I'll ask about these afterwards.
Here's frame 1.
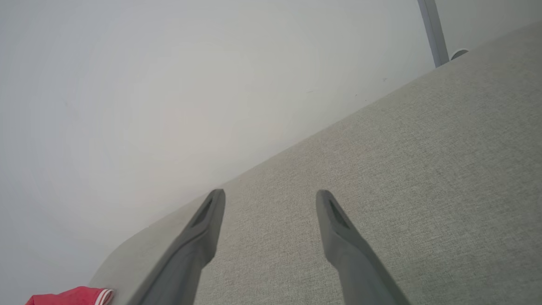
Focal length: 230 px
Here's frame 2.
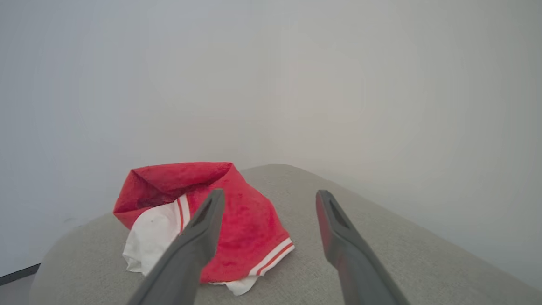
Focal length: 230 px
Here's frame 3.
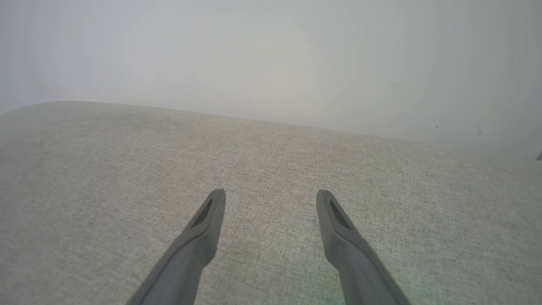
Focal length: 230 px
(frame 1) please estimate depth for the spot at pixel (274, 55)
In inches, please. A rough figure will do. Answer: The depth is 19 inches.
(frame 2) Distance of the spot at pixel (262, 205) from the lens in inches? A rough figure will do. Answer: 12 inches.
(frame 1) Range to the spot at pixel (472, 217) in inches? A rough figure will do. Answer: Approximately 7 inches.
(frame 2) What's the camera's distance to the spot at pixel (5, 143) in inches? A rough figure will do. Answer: It's 24 inches away.
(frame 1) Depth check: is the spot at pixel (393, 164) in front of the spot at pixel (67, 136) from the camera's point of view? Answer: Yes.
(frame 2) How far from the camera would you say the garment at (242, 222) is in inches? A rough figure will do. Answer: Roughly 11 inches from the viewpoint.
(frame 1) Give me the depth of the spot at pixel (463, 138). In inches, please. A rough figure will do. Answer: About 9 inches.
